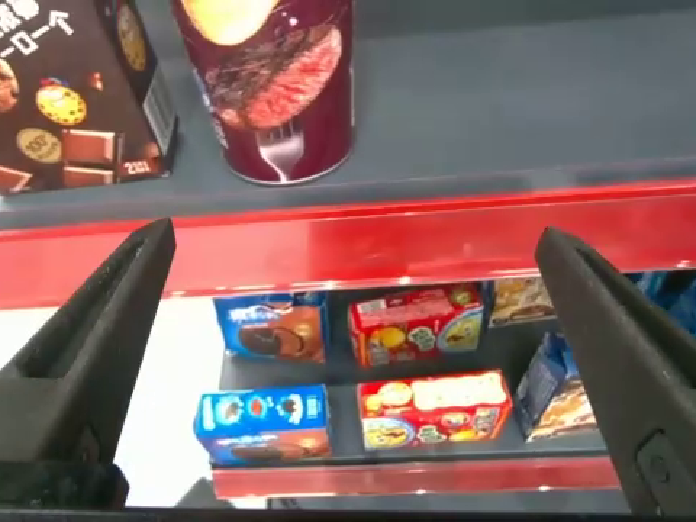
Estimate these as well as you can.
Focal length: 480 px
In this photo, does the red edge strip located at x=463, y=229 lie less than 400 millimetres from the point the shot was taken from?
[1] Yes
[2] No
[1]
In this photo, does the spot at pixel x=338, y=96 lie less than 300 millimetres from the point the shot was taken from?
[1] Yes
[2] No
[1]
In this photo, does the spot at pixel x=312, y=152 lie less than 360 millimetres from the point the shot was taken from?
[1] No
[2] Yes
[2]
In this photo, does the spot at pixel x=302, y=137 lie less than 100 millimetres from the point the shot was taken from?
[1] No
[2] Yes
[1]
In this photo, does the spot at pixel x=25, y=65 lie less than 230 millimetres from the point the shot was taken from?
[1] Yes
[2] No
[1]
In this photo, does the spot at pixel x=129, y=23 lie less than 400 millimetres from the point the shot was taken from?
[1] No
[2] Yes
[2]
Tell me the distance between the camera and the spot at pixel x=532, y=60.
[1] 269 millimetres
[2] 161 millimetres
[1]
